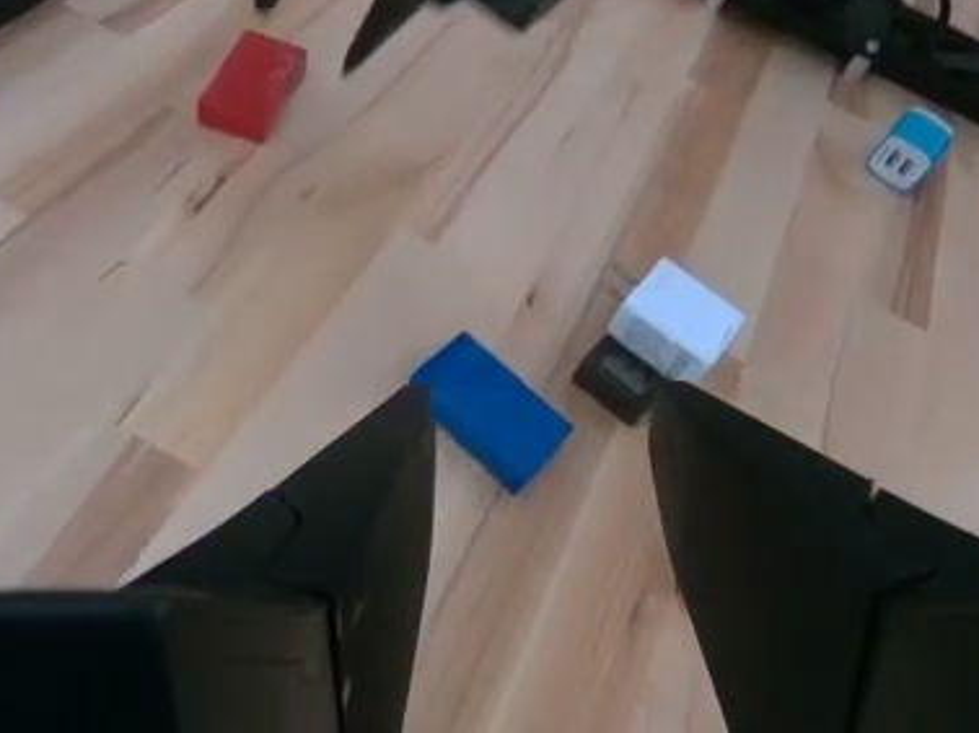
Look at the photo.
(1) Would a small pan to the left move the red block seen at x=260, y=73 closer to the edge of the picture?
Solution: no
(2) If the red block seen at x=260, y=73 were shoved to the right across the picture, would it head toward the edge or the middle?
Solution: the middle
